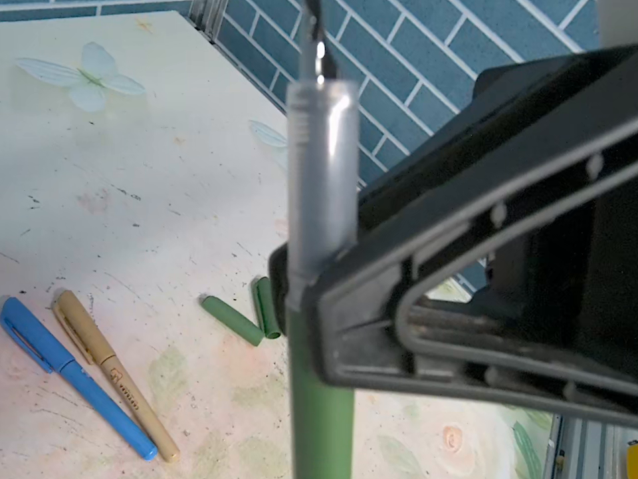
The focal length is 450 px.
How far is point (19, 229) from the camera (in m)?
0.334
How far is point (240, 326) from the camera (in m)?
0.377
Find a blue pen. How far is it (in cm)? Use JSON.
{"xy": [19, 322], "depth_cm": 29.0}
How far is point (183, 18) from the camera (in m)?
0.598
